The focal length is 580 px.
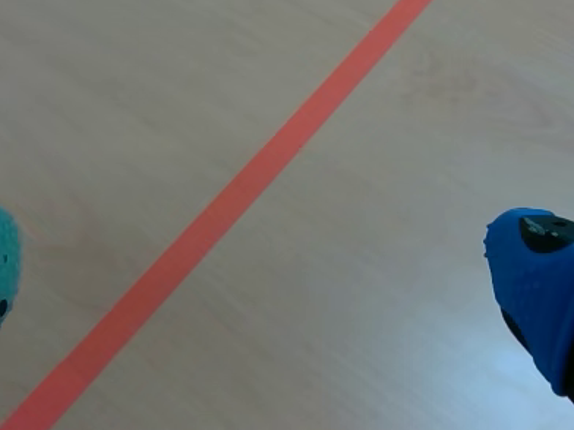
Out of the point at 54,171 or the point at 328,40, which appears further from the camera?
the point at 328,40

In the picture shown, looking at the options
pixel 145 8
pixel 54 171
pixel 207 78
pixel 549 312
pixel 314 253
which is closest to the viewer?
pixel 549 312

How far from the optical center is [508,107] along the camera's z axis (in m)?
0.37

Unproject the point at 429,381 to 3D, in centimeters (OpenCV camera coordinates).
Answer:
(7.2, 8.4, 28.6)

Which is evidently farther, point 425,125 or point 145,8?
point 145,8

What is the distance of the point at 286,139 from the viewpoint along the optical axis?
363 millimetres

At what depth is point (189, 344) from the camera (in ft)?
0.99

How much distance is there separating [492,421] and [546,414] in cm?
2.7

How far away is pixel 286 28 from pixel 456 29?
0.12 meters

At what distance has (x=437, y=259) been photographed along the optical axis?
0.32 m

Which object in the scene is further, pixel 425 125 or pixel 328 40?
pixel 328 40

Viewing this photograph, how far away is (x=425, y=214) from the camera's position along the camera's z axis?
0.33m

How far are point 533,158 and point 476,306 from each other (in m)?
0.11

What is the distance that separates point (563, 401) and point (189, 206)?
227 mm

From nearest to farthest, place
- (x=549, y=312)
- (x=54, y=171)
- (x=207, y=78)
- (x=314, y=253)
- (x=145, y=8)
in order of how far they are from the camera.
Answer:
(x=549, y=312), (x=314, y=253), (x=54, y=171), (x=207, y=78), (x=145, y=8)

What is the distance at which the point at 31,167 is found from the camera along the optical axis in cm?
36.1

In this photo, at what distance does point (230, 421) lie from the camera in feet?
0.92

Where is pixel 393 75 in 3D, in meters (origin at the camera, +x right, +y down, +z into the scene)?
(0.072, -0.095, 0.385)

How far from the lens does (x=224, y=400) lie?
0.29 m

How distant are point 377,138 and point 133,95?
0.16m

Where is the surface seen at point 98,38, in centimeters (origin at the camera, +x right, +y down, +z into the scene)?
(-13.5, -12.7, 41.5)

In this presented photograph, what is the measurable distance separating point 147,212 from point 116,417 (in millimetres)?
117

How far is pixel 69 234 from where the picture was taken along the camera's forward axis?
336 millimetres
